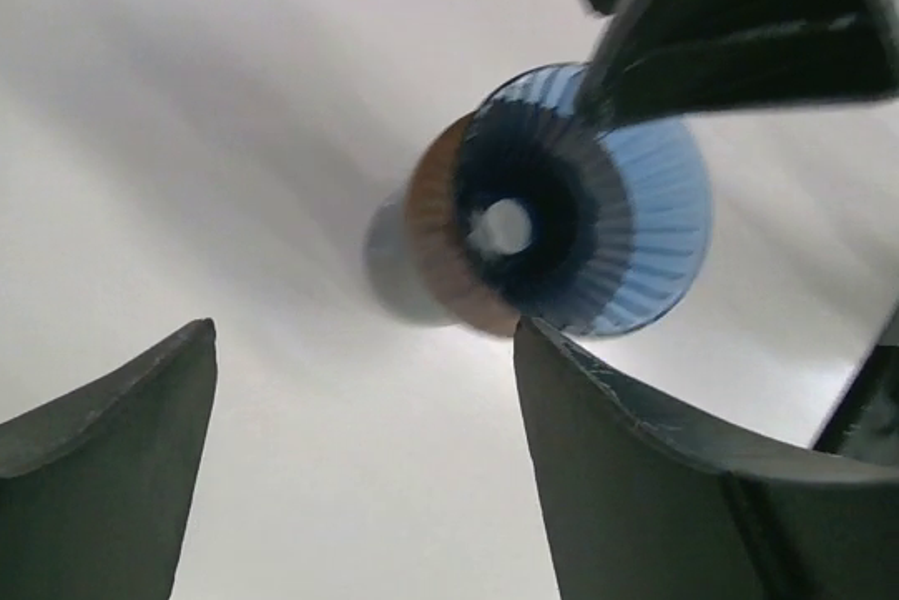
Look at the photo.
Forward distance along the approach axis, fingertips to the blue ribbed dripper near (584, 221) (millimetres)?
102mm
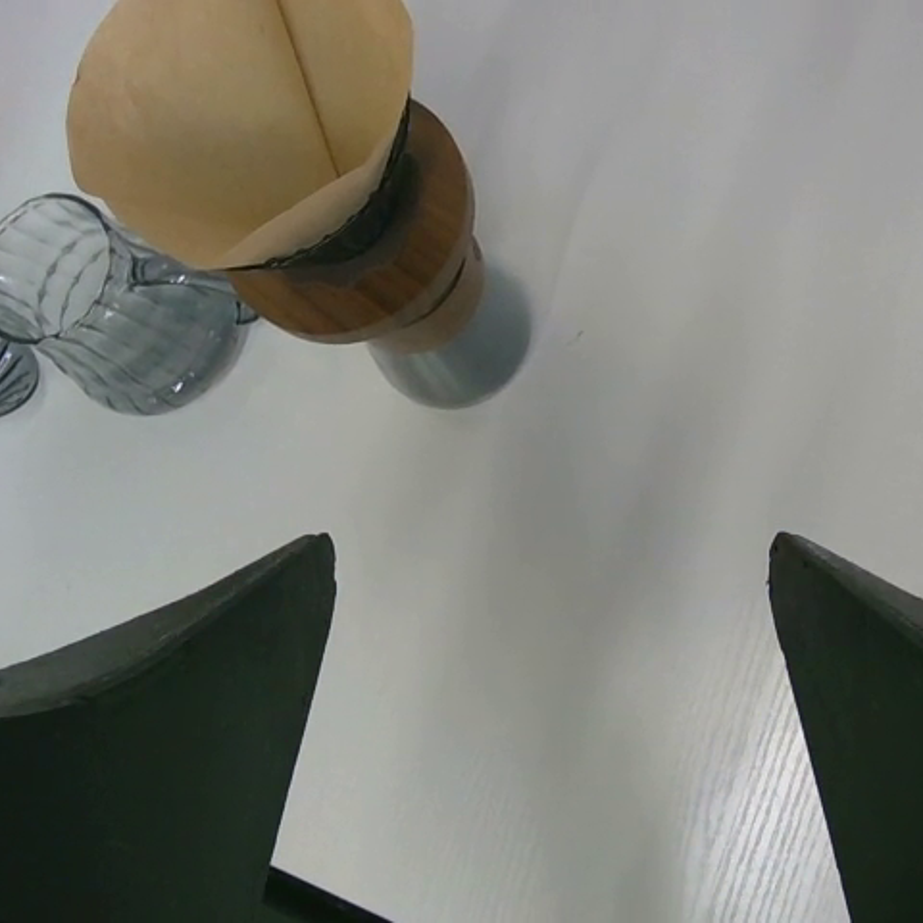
Forward distance along the approach axis, fingertips to the brown coffee filter near (231, 124) (millimetres)?
160mm
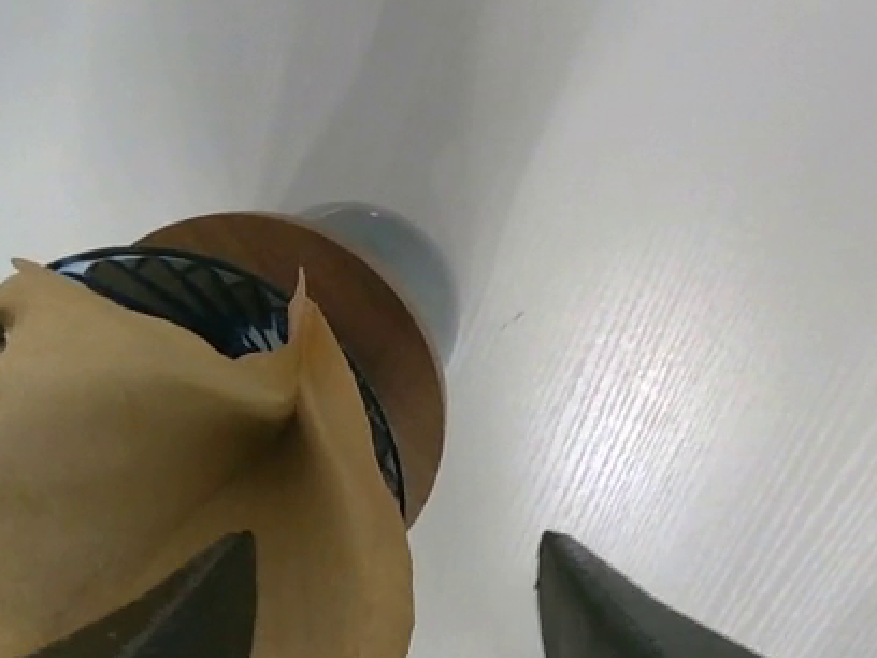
Forward distance along the approach axis, fingertips to the brown coffee filter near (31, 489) (millimetres)?
19mm
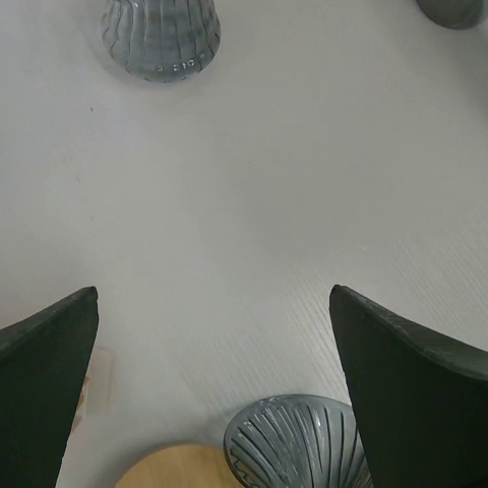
Forward distance along the approach axis, fingertips to the grey cup near (164, 41) (millimetres)?
262mm
